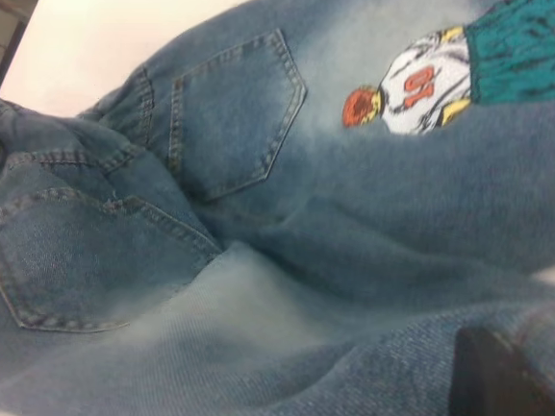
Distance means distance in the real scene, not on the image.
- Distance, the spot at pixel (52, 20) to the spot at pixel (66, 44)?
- 0.069 m
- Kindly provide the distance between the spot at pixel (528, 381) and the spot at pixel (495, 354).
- 0.008 m
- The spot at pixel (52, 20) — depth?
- 0.741 m
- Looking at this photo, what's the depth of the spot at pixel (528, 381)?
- 0.103 m
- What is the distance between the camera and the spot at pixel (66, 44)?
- 0.698 m
